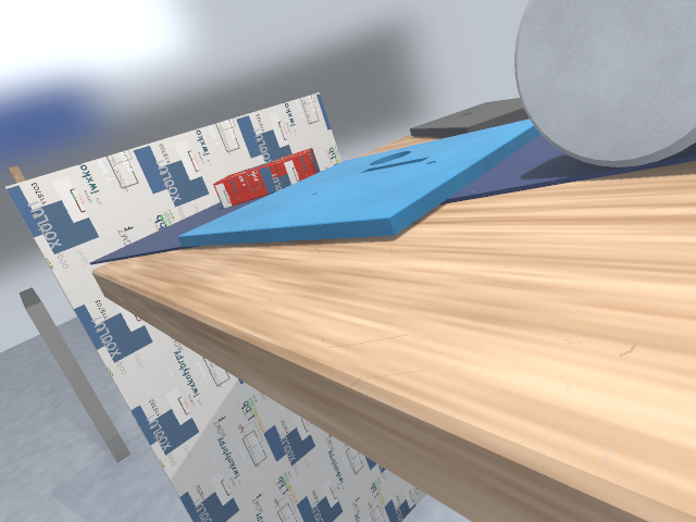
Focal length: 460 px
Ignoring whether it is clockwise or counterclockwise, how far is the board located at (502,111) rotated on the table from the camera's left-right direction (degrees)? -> approx. 81 deg
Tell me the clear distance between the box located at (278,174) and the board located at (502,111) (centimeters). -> approx. 12.4 centimeters
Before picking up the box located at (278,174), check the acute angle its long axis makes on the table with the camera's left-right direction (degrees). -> approx. 2 deg
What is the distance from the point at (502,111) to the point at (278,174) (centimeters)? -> approx. 22.3 centimeters
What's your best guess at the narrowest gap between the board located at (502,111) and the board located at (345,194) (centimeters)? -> approx. 2.9 centimeters
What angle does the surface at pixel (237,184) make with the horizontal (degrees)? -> approx. 90 deg
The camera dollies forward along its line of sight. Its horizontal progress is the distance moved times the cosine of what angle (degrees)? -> approx. 18 deg
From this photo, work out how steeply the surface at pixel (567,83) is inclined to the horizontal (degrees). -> approx. 90 deg
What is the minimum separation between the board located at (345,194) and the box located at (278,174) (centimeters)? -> approx. 2.3 centimeters
